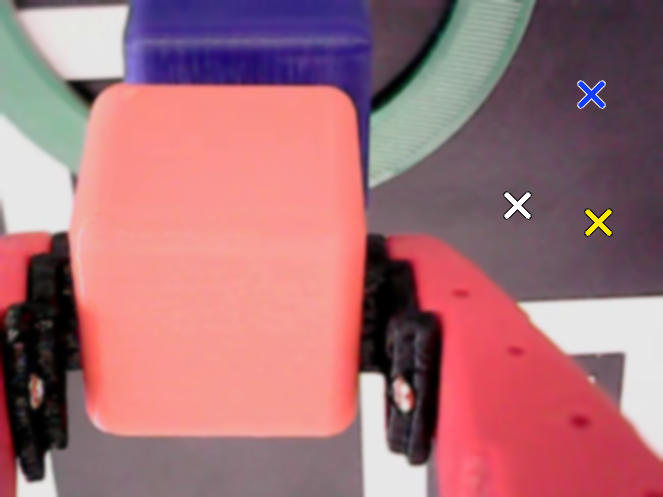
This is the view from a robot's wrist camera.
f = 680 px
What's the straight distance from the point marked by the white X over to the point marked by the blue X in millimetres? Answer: The distance of the point marked by the white X from the point marked by the blue X is about 23 millimetres.
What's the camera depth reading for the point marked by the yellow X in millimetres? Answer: The z-distance from the camera to the point marked by the yellow X is 123 millimetres.
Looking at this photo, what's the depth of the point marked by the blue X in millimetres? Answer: The point marked by the blue X has a depth from the camera of 114 millimetres.
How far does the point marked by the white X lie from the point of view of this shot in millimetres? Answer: The depth of the point marked by the white X is 122 millimetres.
